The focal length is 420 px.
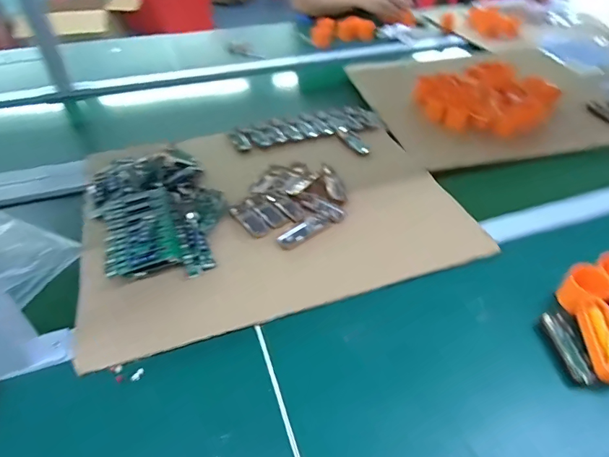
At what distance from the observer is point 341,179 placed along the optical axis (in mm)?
669

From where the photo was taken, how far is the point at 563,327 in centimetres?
47.3

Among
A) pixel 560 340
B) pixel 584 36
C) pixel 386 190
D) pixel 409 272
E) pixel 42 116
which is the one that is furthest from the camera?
pixel 584 36

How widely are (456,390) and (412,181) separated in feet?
1.111

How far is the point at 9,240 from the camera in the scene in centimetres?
55.0

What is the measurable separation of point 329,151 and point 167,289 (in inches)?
14.62

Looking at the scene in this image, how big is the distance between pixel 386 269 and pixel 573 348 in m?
0.238

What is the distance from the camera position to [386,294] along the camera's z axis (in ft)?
1.611

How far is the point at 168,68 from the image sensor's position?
3.476ft

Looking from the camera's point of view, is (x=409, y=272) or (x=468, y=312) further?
(x=409, y=272)

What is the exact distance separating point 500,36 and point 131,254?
115.0 cm

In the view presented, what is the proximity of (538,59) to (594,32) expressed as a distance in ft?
1.073

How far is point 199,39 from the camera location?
1.149 metres

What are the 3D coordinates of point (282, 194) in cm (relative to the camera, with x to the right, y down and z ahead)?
(-3.3, -5.1, 64.4)

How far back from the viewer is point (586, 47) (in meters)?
1.164

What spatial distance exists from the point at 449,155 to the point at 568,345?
1.244 feet

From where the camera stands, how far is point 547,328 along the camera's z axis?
0.470m

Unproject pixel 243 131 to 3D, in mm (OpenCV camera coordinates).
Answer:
(-115, -182, 790)

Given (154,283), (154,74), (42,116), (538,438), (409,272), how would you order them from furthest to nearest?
(154,74)
(42,116)
(409,272)
(154,283)
(538,438)

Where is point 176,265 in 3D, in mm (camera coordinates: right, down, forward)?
(-163, 46, 539)

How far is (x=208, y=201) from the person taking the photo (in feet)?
2.095

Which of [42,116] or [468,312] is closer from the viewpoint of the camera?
[468,312]

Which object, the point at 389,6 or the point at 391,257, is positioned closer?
the point at 391,257
